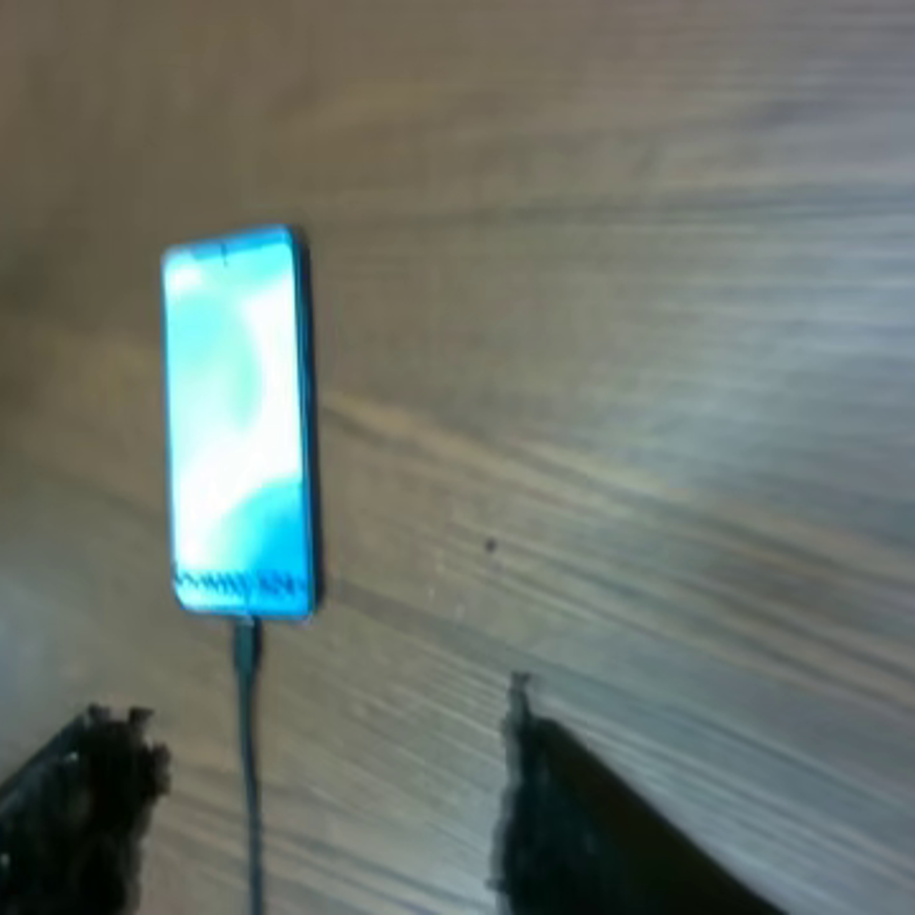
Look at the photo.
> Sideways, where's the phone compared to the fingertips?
Left 0.044m
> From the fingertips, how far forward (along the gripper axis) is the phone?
Approx. 0.267m
